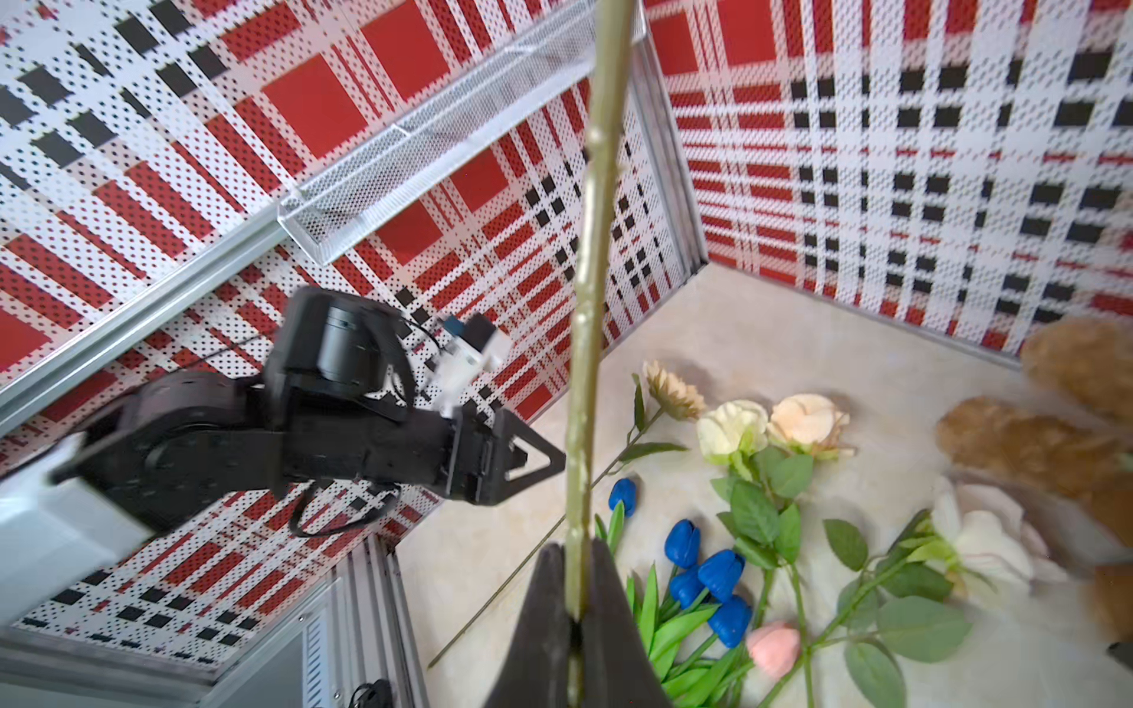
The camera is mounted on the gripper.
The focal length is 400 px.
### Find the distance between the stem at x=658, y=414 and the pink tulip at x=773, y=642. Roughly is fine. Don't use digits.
Two hundred seventy-seven millimetres.

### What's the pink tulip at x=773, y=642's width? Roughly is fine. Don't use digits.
Forty-four millimetres.

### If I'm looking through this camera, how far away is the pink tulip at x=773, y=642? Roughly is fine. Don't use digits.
Three hundred thirty-eight millimetres.

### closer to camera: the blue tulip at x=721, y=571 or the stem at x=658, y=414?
The blue tulip.

